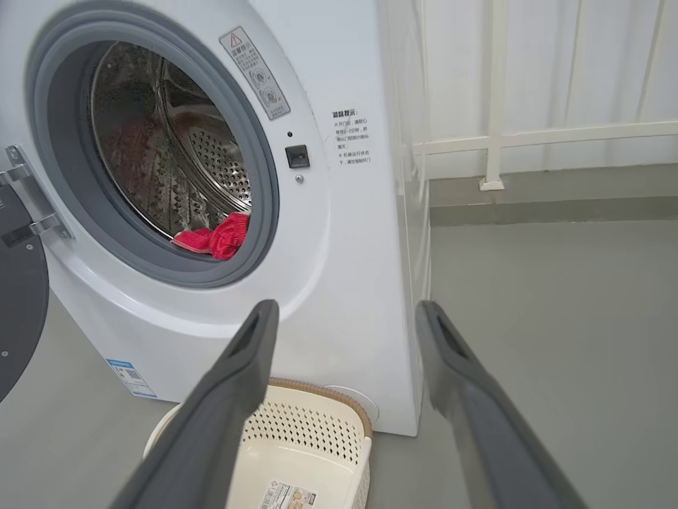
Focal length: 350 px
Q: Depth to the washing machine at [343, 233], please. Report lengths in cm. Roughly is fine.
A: Its depth is about 38 cm.
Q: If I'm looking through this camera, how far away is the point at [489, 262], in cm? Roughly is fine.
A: Its depth is about 99 cm.
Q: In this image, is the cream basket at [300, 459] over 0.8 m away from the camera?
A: no
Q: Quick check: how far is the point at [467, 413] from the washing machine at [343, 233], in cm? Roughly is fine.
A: Somewhere around 31 cm.
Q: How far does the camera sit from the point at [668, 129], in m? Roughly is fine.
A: Looks like 1.04 m.
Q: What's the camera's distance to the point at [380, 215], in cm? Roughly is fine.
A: Around 35 cm.
